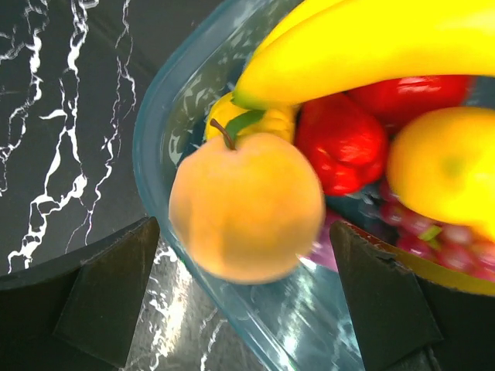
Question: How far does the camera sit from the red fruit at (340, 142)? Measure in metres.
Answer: approximately 0.174 m

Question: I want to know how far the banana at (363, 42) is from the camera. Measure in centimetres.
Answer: approximately 11.8 cm

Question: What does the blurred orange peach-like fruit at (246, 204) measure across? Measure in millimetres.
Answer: approximately 72 mm

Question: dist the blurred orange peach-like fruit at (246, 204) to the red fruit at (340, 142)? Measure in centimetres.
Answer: approximately 7.7 cm

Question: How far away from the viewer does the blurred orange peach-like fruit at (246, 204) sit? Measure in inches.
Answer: approximately 5.1 in

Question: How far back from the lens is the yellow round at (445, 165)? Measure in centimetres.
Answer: approximately 14.1 cm

